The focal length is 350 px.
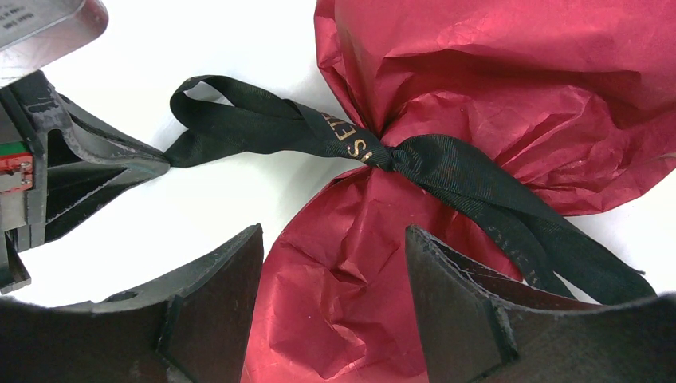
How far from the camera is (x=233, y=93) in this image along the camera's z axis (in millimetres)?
213

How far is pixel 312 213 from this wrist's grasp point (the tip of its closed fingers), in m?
0.036

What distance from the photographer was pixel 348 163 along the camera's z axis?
207 mm

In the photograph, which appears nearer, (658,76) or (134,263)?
(658,76)

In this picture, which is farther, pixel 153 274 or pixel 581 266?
pixel 153 274

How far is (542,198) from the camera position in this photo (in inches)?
6.26

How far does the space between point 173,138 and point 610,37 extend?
228mm

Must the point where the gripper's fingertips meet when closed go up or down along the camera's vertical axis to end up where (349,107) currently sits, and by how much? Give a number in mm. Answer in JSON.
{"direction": "up", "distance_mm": 62}

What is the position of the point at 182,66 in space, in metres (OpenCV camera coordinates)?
(-0.102, -0.084, 0.227)

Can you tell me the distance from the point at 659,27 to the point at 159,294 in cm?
16.7

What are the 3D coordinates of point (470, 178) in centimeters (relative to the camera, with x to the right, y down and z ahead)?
(5.8, -0.6, 14.9)

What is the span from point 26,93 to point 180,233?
126mm

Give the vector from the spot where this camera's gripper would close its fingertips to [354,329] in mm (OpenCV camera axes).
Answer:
(10, 48, 12)

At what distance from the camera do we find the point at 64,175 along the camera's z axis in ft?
0.522

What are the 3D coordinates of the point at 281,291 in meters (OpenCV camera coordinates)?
(-0.028, 0.049, 0.173)

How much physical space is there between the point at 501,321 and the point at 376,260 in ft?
0.347

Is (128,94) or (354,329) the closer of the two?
(354,329)

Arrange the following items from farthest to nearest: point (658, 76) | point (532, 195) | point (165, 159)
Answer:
point (165, 159) > point (532, 195) > point (658, 76)

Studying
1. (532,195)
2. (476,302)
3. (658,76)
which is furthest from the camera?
(532,195)

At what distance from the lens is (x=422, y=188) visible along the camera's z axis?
0.522 ft

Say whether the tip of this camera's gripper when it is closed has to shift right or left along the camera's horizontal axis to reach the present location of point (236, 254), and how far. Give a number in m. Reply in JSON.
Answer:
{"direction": "left", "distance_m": 0.030}

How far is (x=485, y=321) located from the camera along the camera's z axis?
68 millimetres

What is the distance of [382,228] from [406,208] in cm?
1.5

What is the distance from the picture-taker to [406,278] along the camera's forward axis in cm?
16.5

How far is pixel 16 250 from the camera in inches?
6.09

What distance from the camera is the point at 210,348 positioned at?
3.43 inches

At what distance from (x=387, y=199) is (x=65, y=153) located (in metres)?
0.141
